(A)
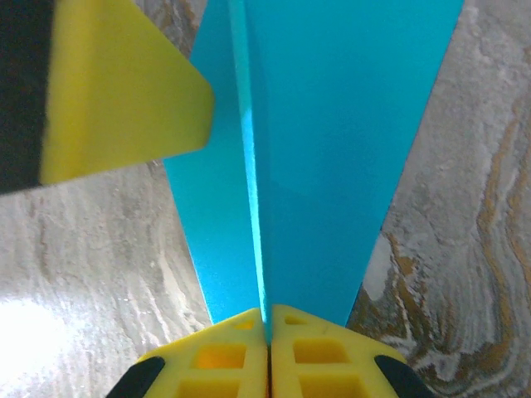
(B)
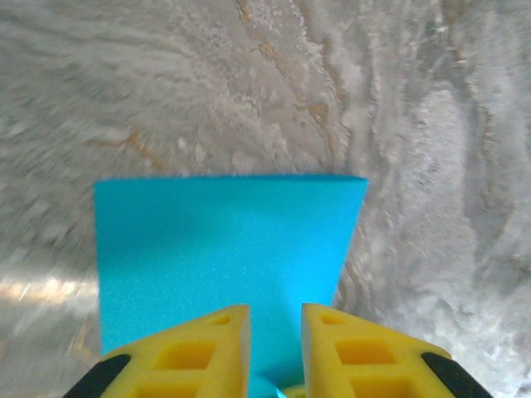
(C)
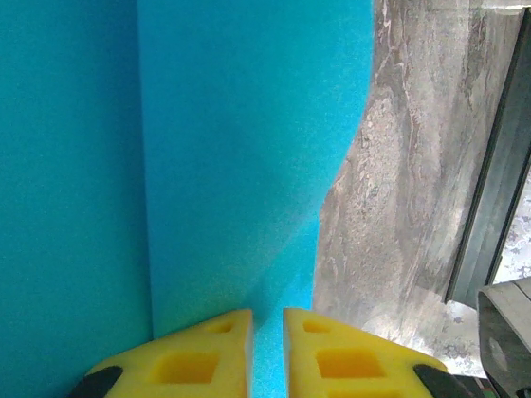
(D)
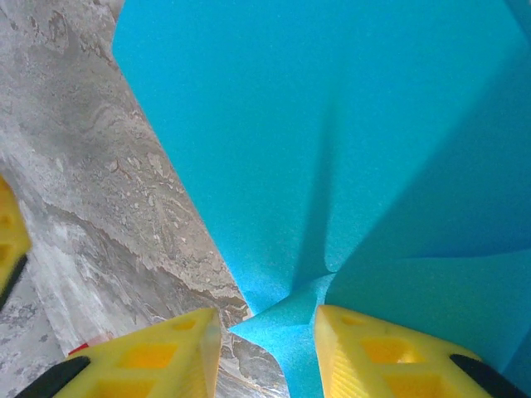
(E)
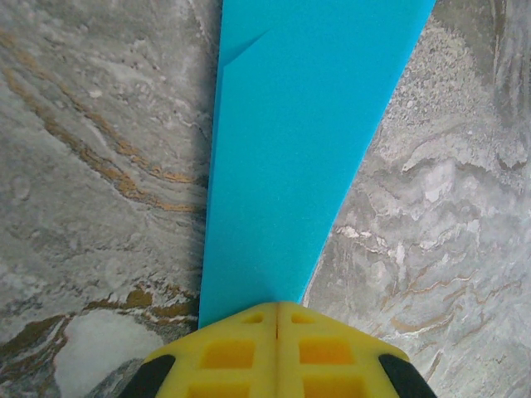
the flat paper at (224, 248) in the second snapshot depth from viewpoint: 11.5cm.
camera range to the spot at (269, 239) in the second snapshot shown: 12.4cm.
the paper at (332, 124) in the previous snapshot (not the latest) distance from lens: 6.9cm.
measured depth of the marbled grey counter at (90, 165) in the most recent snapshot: 6.4cm.
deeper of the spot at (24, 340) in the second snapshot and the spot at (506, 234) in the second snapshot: The spot at (506, 234) in the second snapshot.
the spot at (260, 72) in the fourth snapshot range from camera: 7.8cm.
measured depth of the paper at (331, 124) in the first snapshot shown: 10.7cm.
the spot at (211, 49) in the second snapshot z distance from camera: 8.9cm.
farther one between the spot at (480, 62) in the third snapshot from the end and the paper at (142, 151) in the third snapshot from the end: The spot at (480, 62) in the third snapshot from the end.
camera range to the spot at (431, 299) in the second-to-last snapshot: 6.7cm.
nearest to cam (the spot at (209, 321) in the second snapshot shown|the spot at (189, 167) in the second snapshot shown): The spot at (209, 321) in the second snapshot shown.
